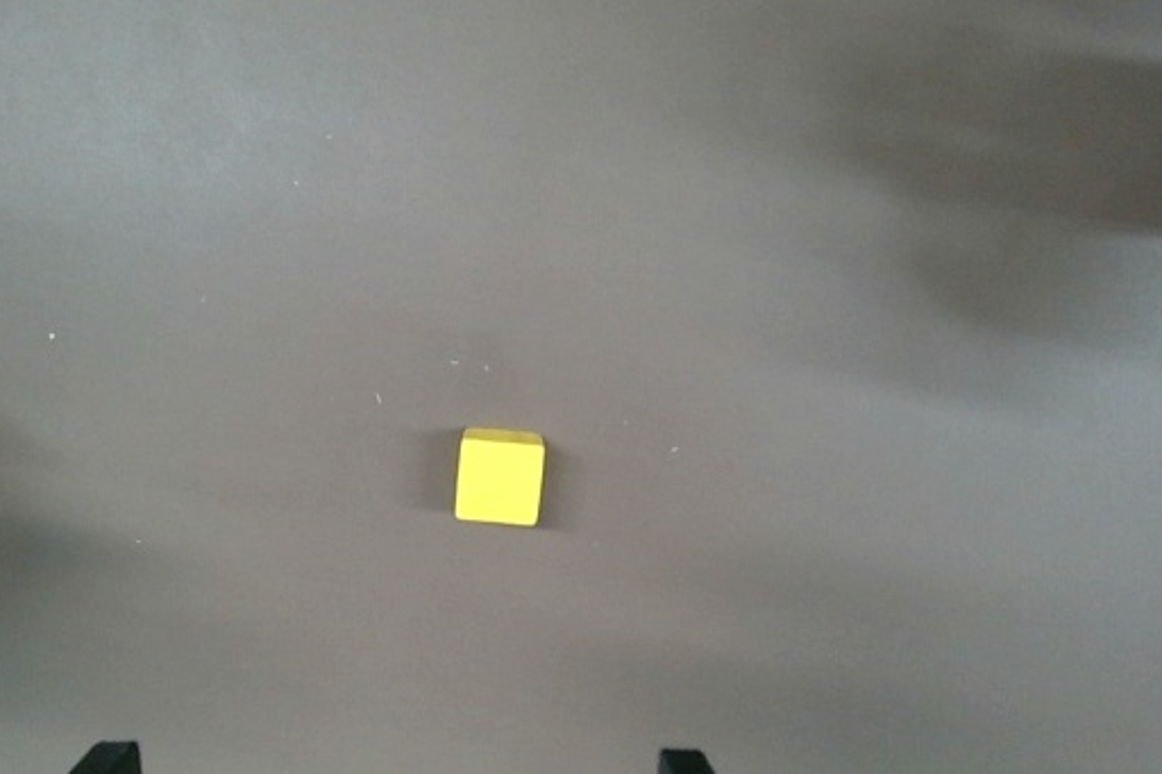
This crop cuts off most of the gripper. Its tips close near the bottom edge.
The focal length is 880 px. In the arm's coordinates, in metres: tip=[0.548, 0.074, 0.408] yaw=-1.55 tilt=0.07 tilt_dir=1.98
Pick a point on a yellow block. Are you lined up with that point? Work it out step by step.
Yellow block: pixel (498, 480)
Spot straight below the gripper: (483, 464)
Offset right in the image ≈ 0.009 m
Offset up in the image ≈ -0.009 m
Image right, in the arm's axes = (cos(yaw), sin(yaw)) = (cos(-1.55), sin(-1.55)) = (0.021, -1.000)
Image up, in the arm's axes = (-sin(yaw), cos(yaw)) = (1.000, 0.021)
Move = offset right · image right + offset up · image up = 0.009 · (0.021, -1.000) + (-0.009) · (1.000, 0.021) = (-0.009, -0.009) m
Goal = tip + move = (0.548, 0.074) + (-0.009, -0.009) = (0.539, 0.065) m
Distance to move = √((-0.009)² + (-0.009)²) = 0.013 m
Lined up (within 0.02 m)? 0.013 < 0.02, so yes
